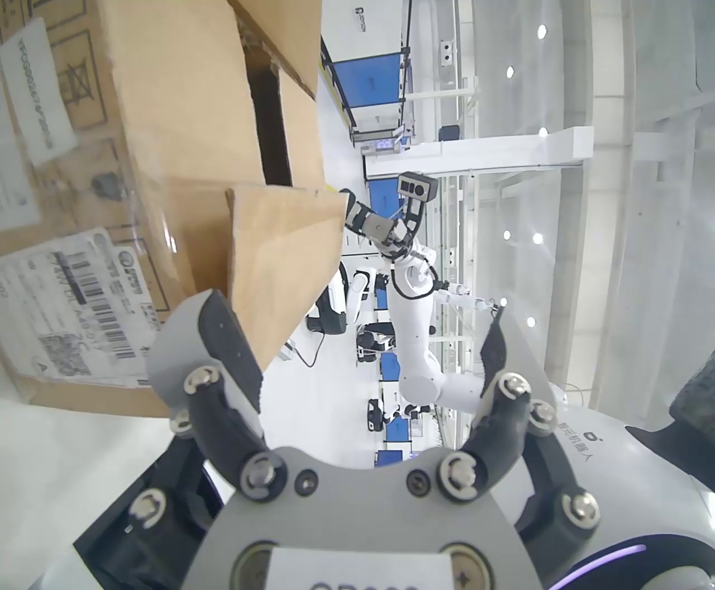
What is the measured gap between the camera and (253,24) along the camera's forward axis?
186 millimetres

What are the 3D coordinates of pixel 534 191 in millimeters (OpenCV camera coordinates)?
(3387, -2073, 5227)

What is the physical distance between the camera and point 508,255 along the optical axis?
5.953 meters

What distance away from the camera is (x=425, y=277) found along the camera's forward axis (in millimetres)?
544

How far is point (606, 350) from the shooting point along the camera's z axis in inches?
183.81

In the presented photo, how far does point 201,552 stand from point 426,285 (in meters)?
0.528

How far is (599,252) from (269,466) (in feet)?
19.488

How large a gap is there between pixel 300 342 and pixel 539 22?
250.49 inches

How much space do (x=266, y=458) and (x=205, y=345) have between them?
0.043 m

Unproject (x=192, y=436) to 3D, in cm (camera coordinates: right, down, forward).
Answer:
(-5.2, 4.3, 7.8)

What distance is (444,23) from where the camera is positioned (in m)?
4.354

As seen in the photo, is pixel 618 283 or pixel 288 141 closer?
pixel 288 141

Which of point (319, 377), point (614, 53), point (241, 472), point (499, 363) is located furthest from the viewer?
point (614, 53)

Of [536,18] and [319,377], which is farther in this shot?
[536,18]

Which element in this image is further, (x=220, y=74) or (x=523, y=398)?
(x=220, y=74)

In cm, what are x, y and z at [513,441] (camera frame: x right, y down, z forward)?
(3.8, 3.8, 6.7)

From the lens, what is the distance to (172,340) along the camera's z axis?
8.4 centimetres

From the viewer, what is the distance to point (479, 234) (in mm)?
5935

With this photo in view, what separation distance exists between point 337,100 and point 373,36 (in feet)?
3.773

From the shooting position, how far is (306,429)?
2329 mm

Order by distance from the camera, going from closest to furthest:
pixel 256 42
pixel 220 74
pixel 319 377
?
pixel 220 74 < pixel 256 42 < pixel 319 377

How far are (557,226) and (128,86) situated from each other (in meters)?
6.228

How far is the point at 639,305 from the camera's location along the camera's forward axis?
4045 millimetres
